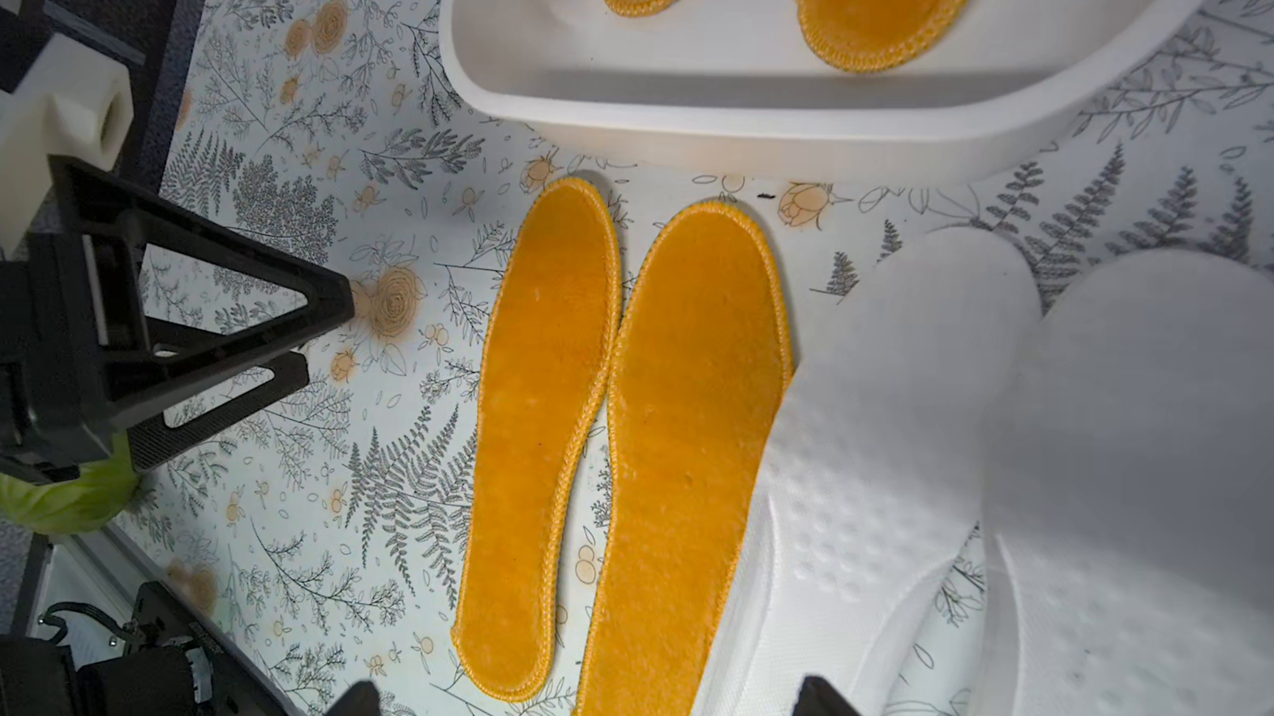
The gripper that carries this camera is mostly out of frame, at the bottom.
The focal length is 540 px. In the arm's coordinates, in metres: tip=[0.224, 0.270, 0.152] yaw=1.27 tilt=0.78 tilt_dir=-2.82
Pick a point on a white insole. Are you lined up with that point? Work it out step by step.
White insole: pixel (877, 499)
Going straight down, the gripper lands at: (756, 590)
Gap right in the picture ≈ 0.042 m
Gap up in the picture ≈ 0.033 m
Picture right, in the arm's axes = (cos(yaw), sin(yaw)) = (cos(1.27), sin(1.27)) = (0.296, 0.955)
Picture up, in the arm's axes = (-sin(yaw), cos(yaw)) = (-0.955, 0.296)
Move = gap right · picture right + gap up · picture up = 0.042 · (0.296, 0.955) + 0.033 · (-0.955, 0.296) = (-0.019, 0.050) m
Goal = tip + move = (0.224, 0.270) + (-0.019, 0.050) = (0.205, 0.320) m
Distance to move = √((-0.019)² + 0.050²) = 0.053 m
Lined up (within 0.02 m)? 0.053 ≥ 0.02, so no
